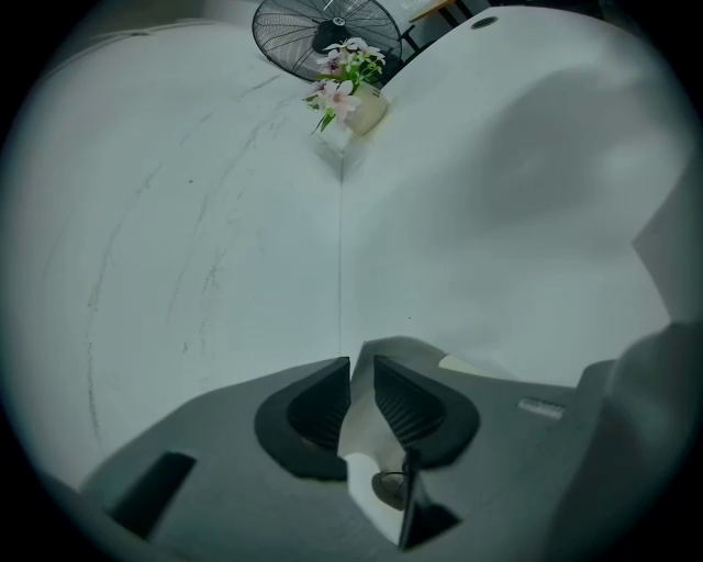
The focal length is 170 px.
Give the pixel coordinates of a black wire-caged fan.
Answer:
(297,34)

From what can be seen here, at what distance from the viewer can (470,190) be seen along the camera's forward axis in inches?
4.64

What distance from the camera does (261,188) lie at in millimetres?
218

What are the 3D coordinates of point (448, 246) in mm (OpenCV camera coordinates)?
(80, -28, 129)

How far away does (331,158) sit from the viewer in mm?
348

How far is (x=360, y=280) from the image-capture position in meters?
0.214

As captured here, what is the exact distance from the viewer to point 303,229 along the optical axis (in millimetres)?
245

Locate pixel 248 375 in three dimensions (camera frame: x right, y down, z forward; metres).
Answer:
(-0.114, 0.104, 0.146)

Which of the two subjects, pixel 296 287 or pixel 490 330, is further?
pixel 296 287

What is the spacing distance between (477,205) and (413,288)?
0.091 meters

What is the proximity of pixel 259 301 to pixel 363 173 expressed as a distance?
0.269m

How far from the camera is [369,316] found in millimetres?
188

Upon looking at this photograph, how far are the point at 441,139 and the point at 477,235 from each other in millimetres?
137

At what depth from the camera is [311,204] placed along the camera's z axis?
0.269 meters

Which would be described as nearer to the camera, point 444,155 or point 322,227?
point 444,155

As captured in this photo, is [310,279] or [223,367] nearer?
[223,367]

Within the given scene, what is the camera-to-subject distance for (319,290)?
0.231 meters

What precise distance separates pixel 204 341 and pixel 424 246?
0.786 ft
